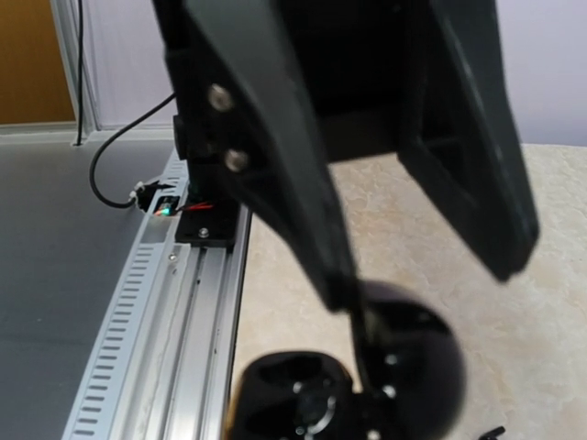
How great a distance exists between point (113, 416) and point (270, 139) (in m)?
0.346

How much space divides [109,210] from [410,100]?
52.2cm

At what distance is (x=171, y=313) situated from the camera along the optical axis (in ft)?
1.453

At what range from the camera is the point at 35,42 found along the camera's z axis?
702 mm

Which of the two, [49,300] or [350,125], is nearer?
[350,125]

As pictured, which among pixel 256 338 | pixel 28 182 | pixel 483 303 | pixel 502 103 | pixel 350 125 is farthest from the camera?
pixel 28 182

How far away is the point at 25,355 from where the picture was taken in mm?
399

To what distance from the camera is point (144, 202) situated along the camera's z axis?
59.6cm

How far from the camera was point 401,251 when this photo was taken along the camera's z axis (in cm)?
52.0

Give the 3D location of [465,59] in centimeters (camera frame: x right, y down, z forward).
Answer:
(3.8, -3.5, 9.5)

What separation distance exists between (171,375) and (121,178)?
0.350 meters

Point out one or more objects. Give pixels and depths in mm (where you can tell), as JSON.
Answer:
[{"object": "earbud", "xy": [495, 431]}, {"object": "aluminium rail", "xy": [175, 312], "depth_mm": 445}]

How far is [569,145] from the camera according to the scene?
2.599 feet

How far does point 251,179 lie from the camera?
0.129 meters

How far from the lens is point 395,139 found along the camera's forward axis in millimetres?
155

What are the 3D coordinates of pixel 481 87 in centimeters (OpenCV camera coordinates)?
(4.1, -2.8, 9.3)

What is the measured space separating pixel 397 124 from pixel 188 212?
1.445ft

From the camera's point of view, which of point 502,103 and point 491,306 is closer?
point 502,103
